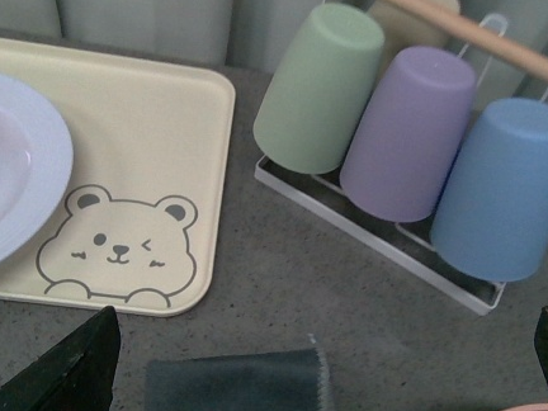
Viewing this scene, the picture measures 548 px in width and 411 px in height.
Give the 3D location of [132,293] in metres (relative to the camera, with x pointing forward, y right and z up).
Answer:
(0.361, -0.101, -0.063)

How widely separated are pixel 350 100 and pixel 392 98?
3.1 centimetres

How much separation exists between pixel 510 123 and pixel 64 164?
314 mm

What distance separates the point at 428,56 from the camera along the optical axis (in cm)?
32.5

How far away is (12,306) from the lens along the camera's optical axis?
345mm

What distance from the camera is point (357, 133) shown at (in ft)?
1.189

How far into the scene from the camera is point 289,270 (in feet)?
1.306

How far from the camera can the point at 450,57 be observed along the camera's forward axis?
1.062 ft

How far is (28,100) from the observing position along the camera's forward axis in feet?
1.386

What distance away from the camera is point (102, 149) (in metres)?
0.444

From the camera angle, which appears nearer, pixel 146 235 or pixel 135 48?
pixel 146 235

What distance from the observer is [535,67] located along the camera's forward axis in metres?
0.325

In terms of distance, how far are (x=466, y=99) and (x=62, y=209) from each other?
0.306 m

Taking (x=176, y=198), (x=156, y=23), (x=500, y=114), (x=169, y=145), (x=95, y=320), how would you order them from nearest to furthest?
(x=95, y=320), (x=500, y=114), (x=176, y=198), (x=169, y=145), (x=156, y=23)

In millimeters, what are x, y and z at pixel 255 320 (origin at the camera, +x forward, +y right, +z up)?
(367, -13, -83)

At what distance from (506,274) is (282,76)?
20.4cm

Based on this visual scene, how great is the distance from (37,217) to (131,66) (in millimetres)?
224

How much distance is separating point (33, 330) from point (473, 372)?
0.311 meters

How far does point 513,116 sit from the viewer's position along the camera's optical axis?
303mm

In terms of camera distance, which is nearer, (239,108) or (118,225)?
(118,225)

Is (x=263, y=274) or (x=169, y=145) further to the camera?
(x=169, y=145)

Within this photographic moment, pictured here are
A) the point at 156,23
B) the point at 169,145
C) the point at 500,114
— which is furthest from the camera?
the point at 156,23

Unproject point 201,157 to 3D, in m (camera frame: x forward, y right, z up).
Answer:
(0.456, -0.066, 0.043)
